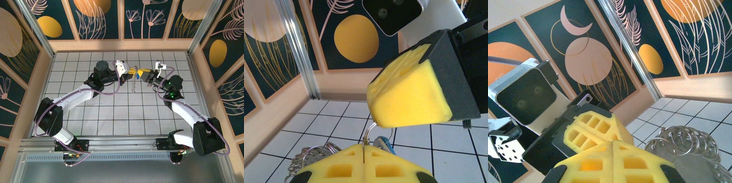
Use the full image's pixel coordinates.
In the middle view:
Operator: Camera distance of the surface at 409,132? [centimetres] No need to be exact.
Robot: 50 centimetres.
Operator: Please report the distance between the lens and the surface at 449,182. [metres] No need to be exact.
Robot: 0.36 metres.
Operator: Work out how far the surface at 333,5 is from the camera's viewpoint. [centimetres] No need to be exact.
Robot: 59 centimetres.
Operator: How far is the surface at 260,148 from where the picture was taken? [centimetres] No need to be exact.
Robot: 53 centimetres.
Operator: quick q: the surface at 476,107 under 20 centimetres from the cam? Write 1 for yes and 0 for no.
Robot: 1
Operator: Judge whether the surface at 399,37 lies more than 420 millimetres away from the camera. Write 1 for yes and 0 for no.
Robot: 1
